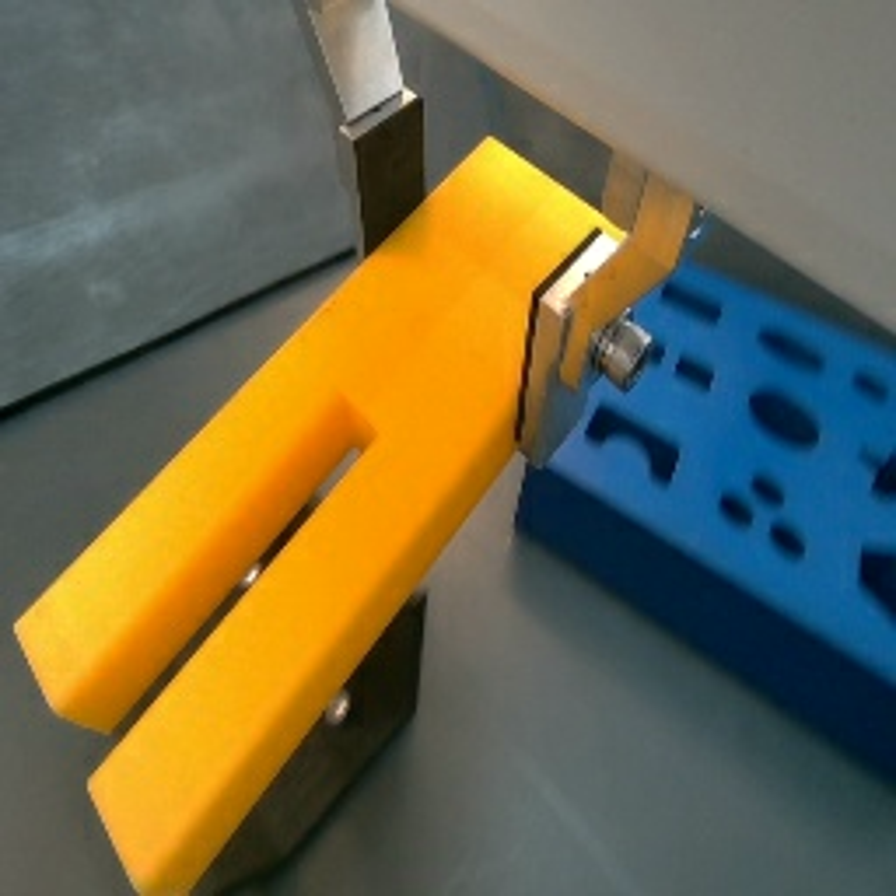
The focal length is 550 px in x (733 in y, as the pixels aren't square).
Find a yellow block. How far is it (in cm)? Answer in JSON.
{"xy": [414, 362], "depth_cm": 12.3}
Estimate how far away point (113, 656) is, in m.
0.10
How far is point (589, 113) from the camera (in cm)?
7.1
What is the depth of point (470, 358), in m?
0.12
